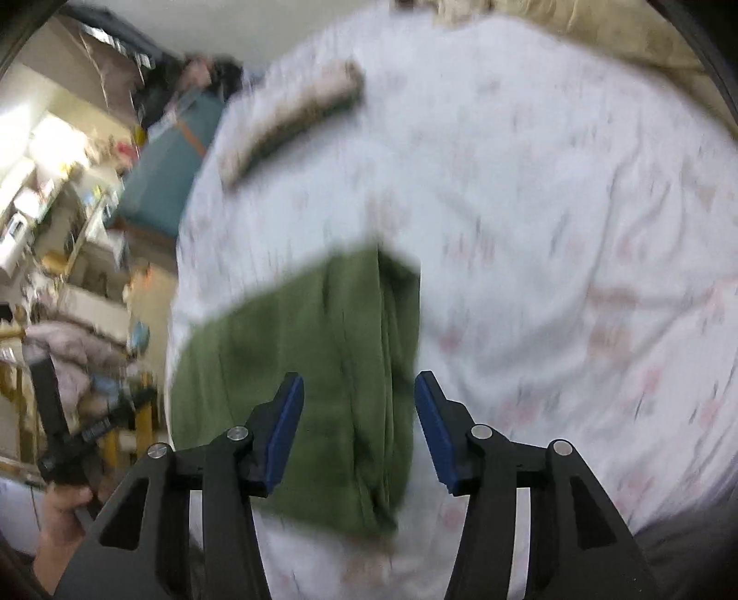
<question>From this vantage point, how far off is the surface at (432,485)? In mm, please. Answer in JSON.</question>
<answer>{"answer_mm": 180}</answer>
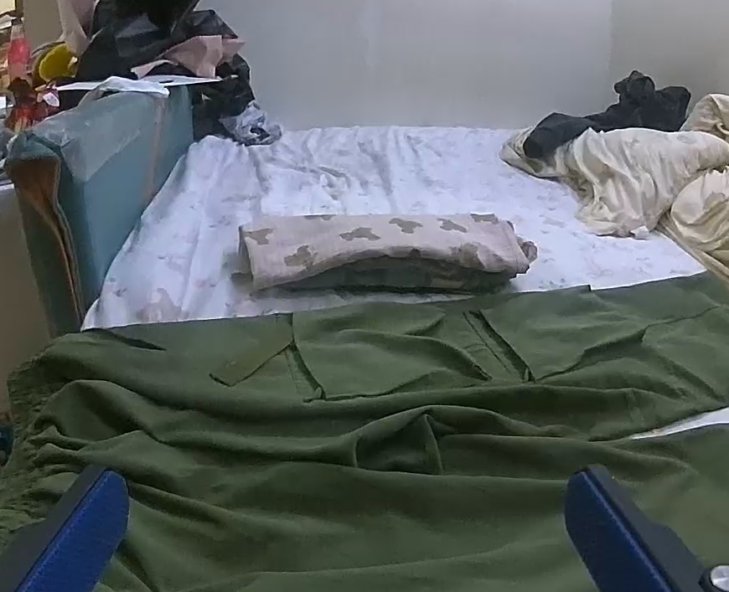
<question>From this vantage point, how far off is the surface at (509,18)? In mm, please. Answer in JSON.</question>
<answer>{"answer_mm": 1570}</answer>
